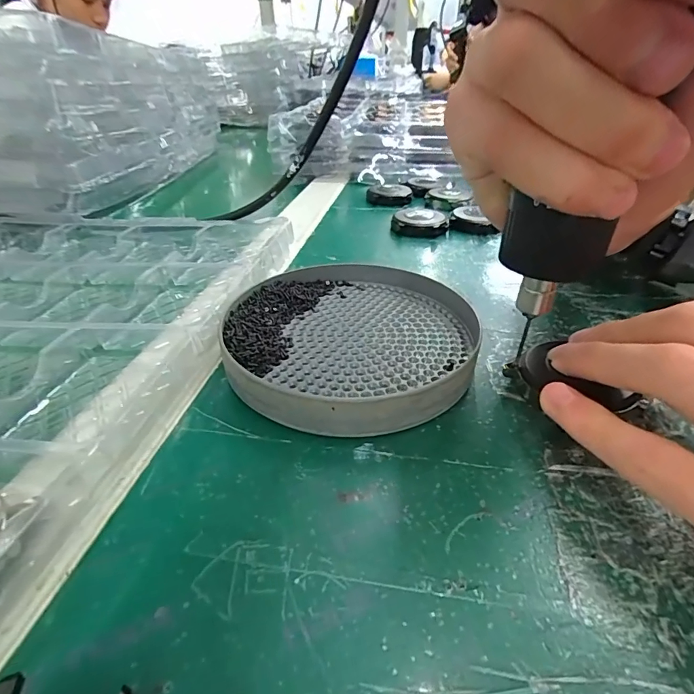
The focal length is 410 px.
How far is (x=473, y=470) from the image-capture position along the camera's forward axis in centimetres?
14.0

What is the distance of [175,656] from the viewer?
9.6 cm

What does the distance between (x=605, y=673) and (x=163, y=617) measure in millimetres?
104

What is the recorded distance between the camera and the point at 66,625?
0.10 m

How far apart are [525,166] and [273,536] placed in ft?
0.41

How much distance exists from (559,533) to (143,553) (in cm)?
11.9

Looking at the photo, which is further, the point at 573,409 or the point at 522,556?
the point at 573,409

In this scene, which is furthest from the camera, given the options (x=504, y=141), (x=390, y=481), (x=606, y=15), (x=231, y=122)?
(x=231, y=122)

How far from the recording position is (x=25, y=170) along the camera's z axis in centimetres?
34.4

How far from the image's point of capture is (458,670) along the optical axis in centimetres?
9.4

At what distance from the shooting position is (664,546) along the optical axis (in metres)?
0.12

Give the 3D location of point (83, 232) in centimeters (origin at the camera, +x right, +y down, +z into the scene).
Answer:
(-21.3, -9.2, 33.4)

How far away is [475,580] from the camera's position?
0.361 ft

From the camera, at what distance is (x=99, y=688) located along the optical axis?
0.09 metres

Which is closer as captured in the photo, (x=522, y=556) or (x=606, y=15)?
(x=606, y=15)

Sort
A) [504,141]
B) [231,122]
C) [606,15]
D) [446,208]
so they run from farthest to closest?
[231,122] > [446,208] > [504,141] > [606,15]

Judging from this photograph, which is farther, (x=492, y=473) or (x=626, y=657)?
(x=492, y=473)

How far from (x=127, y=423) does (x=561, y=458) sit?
0.16 meters

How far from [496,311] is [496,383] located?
2.52 inches

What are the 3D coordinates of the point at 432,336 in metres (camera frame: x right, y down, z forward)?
(0.040, -0.005, 0.192)

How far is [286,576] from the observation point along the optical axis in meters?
0.11

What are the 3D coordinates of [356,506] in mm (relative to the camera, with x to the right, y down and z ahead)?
(3, 49, 128)

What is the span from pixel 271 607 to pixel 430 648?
3.9 cm
